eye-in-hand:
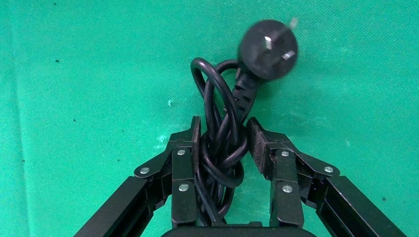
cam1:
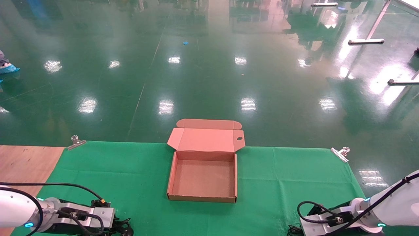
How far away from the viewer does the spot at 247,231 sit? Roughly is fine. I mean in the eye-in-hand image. around 7 cm
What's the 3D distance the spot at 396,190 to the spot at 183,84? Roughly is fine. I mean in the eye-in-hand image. around 18 cm
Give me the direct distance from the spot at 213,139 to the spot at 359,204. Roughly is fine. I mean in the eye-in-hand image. around 9 cm
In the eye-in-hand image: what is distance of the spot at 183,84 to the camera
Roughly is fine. around 19 cm
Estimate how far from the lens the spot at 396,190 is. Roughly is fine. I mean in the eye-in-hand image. around 16 cm
